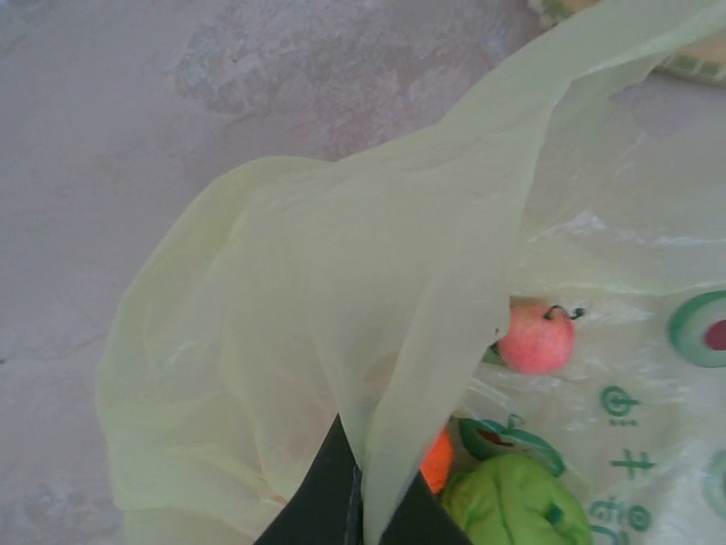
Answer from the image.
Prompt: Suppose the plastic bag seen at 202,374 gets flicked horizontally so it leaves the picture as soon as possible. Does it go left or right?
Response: left

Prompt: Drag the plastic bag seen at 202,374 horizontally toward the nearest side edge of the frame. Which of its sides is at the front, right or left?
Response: left

